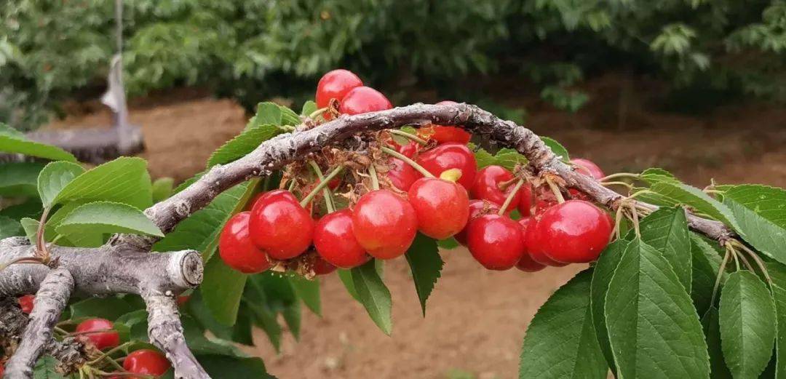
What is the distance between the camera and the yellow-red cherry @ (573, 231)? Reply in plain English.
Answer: The scene depth at the yellow-red cherry @ (573, 231) is 0.306 m.
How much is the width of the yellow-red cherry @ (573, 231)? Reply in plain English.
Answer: To grasp the yellow-red cherry @ (573, 231), the gripper must open about 0.023 m.
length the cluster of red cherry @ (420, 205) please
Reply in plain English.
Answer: Measured end to end, the cluster of red cherry @ (420, 205) is approximately 0.120 m.
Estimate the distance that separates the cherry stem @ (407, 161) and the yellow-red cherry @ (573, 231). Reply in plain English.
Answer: Straight-line distance, the cherry stem @ (407, 161) to the yellow-red cherry @ (573, 231): 0.058 m.
